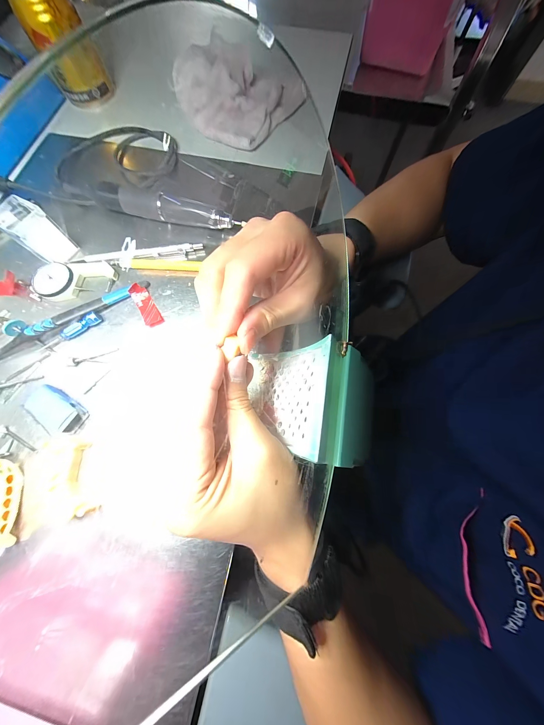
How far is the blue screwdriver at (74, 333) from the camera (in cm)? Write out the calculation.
Opposite edges: (43, 347), (101, 315)
Physical span across the line of sight ≈ 6.2 cm
Span in pixels = sqrt((101 - 43)^2 + (347 - 315)^2) = 66 px
Focal length ≈ 230 px
Distance = focal length * physical span / span in pixels = 230 * 6.2 / 66 = 21.6 cm
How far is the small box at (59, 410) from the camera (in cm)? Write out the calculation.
Opposite edges: (31, 392), (79, 429)
Physical span across the line of sight ≈ 5.1 cm
Span in pixels = sqrt((79 - 31)^2 + (429 - 392)^2) = 61 px
Distance = focal length * physical span / span in pixels = 230 * 5.1 / 61 = 19.2 cm
